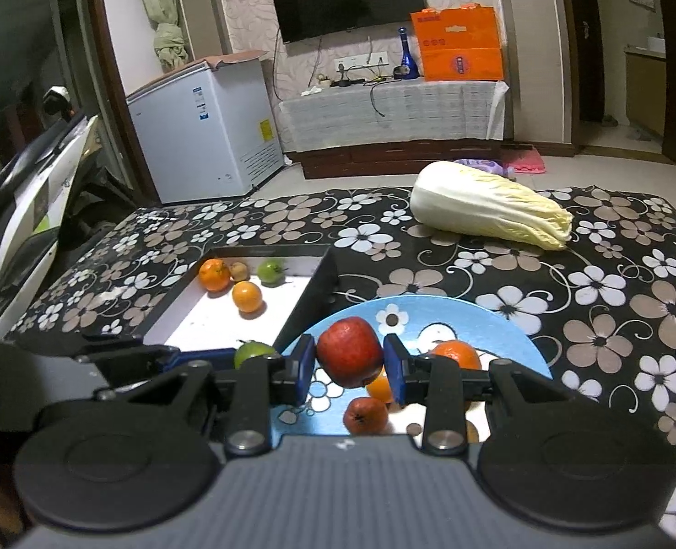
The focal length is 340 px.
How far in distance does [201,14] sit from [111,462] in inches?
108.37

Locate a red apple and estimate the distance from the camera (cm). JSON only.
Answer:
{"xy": [348, 357], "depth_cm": 13.1}

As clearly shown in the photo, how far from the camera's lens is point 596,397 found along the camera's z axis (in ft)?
0.631

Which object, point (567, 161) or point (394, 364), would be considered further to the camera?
point (567, 161)

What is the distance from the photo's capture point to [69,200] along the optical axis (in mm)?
971

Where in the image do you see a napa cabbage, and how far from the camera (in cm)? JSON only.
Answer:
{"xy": [488, 206], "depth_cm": 35.3}

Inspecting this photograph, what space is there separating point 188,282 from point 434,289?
0.939 feet

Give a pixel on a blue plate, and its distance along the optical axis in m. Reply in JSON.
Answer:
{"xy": [478, 318], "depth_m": 0.254}

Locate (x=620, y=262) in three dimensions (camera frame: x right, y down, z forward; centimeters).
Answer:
(32.9, -1.0, 29.5)

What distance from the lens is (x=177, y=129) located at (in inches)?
70.65

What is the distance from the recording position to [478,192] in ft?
1.171

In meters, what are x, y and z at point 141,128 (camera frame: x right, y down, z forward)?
(-1.346, -0.974, 1.875)

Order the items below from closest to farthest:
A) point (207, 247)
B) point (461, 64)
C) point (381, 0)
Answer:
1. point (207, 247)
2. point (461, 64)
3. point (381, 0)

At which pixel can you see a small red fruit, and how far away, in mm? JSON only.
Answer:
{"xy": [364, 415], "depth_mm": 204}

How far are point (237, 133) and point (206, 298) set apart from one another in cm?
171.4

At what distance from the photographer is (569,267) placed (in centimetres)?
31.4

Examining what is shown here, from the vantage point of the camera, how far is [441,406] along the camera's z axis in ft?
0.229

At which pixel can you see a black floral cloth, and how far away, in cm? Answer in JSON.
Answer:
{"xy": [592, 297], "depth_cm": 27.0}

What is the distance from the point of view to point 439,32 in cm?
125.3

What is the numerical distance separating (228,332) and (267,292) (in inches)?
2.71

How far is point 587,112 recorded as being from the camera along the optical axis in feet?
7.263

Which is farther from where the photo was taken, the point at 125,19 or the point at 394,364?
the point at 125,19
